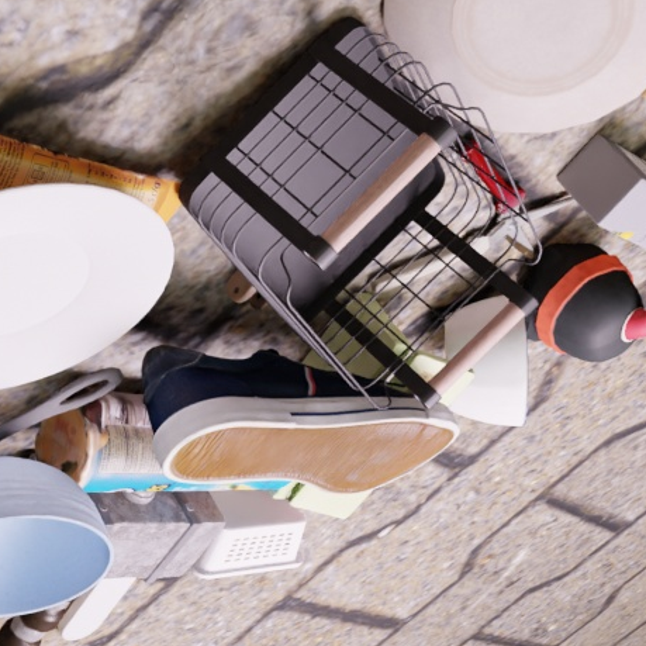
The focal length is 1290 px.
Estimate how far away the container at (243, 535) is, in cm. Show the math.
Opposite edges: (195, 563), (299, 563)
Actual span ≈ 9.5 cm
Span in the image = 299 − 195 = 104 px
Depth = focal length × actual span / span in the image = 1290 × 9.5 / 104 = 117.8 cm
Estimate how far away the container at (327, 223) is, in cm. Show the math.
Opposite edges: (287, 65), (532, 310)
Actual span ≈ 23.0 cm
Span in the image = √((532 − 287)² + (310 − 65)²) = 346 px
Depth = focal length × actual span / span in the image = 1290 × 23.0 / 346 = 85.8 cm
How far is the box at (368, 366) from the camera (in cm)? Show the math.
Opposite edges: (409, 342), (274, 494)
Actual span ≈ 17.0 cm
Span in the image = √((409 − 274)² + (494 − 342)²) = 203 px
Depth = focal length × actual span / span in the image = 1290 × 17.0 / 203 = 108.0 cm
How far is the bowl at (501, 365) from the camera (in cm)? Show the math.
Opposite edges: (489, 298), (489, 424)
Actual span ≈ 11.0 cm
Span in the image = 424 − 298 = 126 px
Depth = focal length × actual span / span in the image = 1290 × 11.0 / 126 = 112.6 cm
